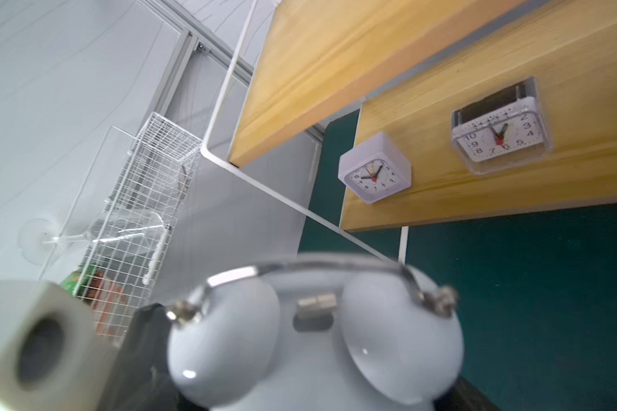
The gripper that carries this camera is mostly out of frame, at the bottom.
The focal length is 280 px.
In the wrist camera frame, the gripper points at the white square clock at x=375, y=169 by going up.
The off-center distance of the white square clock at x=375, y=169 from the gripper centerline is 74 millimeters to the right.
Along where the gripper points, the separation between its tips and the white square clock at x=375, y=169 is 224 millimeters.
